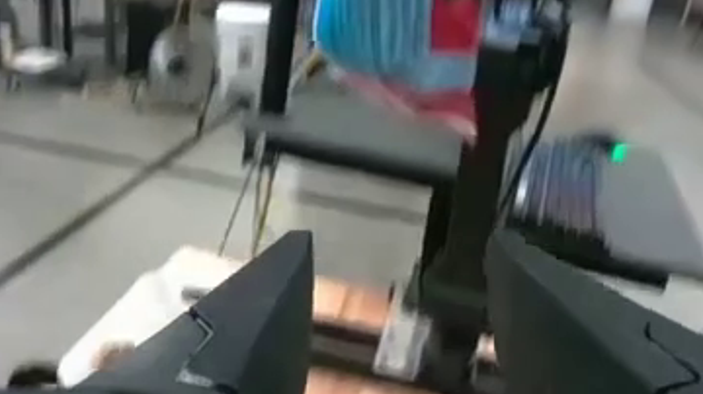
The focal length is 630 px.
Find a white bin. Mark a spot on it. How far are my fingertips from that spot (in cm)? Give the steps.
Where the fingertips would meet: pixel (402, 258), depth ≈ 11.0 cm
White bin: pixel (241, 16), depth ≈ 384.9 cm
Ahead = object depth - fingertip depth = 384.9 - 11.0 = 373.9 cm
Right of the fingertips ≈ -63.2 cm
Down from the fingertips ≈ -82.0 cm
Straight-line distance = √(ahead² + right² + down²) = √(373.9² + (-63.2)² + (-82.0)²) = 388.0 cm
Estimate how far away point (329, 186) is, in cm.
325.2
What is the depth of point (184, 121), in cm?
390.9
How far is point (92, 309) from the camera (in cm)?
214.1
